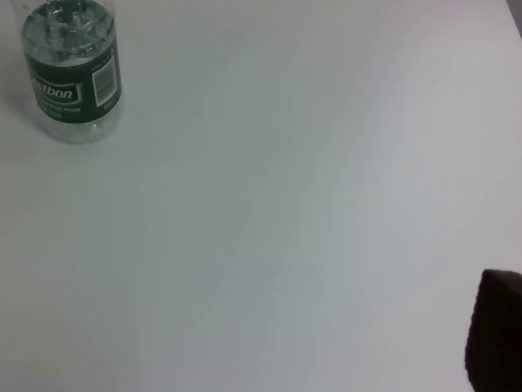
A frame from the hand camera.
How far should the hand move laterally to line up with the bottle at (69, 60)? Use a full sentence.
The left-right offset of the bottle at (69, 60) with respect to the end effector is 7.4 cm to the left.

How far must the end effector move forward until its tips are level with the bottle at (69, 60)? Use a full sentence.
The approach depth from the fingertips to the bottle at (69, 60) is about 28.0 cm.

